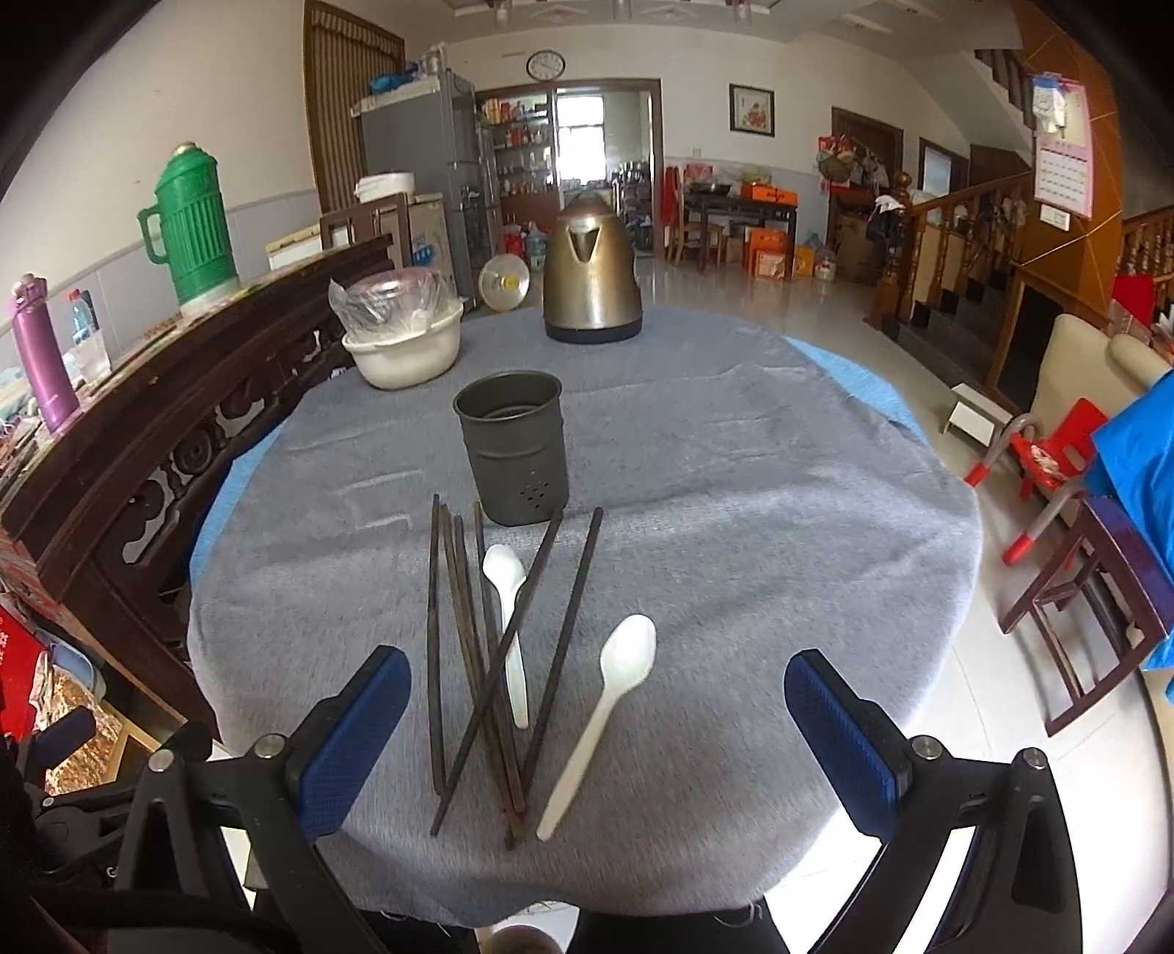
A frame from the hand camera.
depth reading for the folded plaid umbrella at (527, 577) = Not in this picture.
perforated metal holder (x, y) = (513, 448)
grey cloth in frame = Y.
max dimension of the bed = Not found.
